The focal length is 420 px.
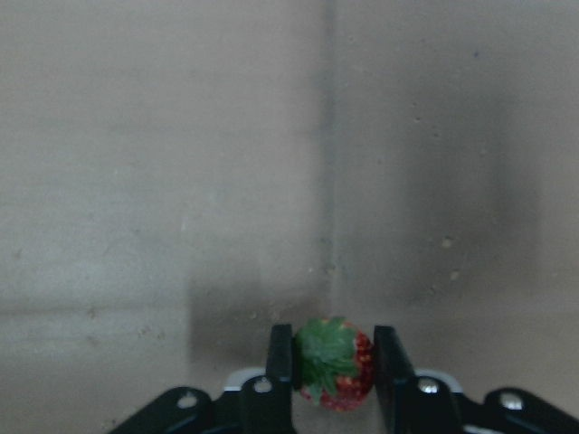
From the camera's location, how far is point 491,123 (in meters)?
0.170

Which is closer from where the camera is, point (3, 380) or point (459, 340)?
point (3, 380)

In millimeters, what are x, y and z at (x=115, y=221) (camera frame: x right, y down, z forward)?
(-62, 2, 143)

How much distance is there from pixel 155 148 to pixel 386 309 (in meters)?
0.107

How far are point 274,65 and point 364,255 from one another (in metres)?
0.078

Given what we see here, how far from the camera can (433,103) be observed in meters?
0.164

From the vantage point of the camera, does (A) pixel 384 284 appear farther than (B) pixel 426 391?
Yes

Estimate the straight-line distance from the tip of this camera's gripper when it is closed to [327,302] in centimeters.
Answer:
0.7

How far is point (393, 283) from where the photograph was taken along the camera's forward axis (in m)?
0.169

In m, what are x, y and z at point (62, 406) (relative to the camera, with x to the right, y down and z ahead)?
(-0.081, 0.065, 0.145)

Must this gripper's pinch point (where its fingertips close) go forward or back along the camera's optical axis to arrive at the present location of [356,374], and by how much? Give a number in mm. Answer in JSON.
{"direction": "back", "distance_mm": 21}

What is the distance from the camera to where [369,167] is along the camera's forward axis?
0.161 metres

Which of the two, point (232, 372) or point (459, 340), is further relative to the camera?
point (459, 340)

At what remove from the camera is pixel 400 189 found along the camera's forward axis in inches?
6.49

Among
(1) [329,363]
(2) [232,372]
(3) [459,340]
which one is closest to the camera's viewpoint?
(1) [329,363]

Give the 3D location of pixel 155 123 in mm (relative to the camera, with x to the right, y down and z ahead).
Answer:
(-48, -32, 143)

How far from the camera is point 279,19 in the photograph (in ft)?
0.485

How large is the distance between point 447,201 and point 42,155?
0.483 ft

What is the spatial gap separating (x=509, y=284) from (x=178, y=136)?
0.485ft

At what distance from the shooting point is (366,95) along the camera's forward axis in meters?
0.158

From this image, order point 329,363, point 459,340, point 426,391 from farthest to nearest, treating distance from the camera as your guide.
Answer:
point 459,340 → point 329,363 → point 426,391

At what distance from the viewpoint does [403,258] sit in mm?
168

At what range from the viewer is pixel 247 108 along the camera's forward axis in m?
0.149

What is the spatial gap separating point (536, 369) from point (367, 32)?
0.163 metres

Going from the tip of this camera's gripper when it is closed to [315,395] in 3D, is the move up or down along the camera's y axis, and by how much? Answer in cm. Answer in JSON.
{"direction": "down", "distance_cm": 2.0}

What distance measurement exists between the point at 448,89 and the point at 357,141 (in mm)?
42

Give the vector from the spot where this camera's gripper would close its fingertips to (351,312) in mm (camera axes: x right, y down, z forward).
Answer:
(10, -1, 7)
